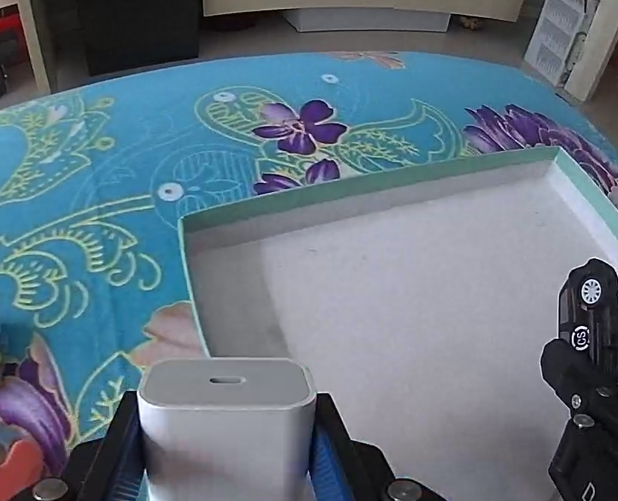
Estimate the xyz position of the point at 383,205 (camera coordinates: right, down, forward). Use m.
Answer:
(0.046, -0.027, 0.276)

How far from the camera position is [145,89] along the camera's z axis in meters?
0.326

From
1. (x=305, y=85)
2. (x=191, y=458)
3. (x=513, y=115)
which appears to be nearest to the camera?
(x=191, y=458)

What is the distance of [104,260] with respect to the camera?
9.08 inches

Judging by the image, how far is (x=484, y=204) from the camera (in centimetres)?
29.9

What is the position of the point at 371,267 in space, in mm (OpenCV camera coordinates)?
(35, 9, 251)

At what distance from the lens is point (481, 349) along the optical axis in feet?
0.747

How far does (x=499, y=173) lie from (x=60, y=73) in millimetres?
1211

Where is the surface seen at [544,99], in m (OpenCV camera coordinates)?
(0.261, -0.164, 0.432)

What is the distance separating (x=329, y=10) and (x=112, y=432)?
4.942 ft

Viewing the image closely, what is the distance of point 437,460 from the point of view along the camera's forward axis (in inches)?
7.39

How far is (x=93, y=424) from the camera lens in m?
0.176

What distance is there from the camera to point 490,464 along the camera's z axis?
7.41 inches

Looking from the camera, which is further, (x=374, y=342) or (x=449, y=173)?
(x=449, y=173)

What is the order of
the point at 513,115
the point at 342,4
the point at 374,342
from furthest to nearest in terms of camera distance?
the point at 342,4
the point at 513,115
the point at 374,342

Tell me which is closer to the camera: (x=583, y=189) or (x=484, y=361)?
(x=484, y=361)

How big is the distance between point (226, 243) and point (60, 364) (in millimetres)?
106

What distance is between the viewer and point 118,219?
0.811 feet

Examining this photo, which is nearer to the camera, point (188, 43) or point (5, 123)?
point (5, 123)

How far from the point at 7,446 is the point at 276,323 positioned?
0.452 ft

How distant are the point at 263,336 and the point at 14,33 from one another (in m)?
1.284

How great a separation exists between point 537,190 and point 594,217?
50mm

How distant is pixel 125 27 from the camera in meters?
1.037
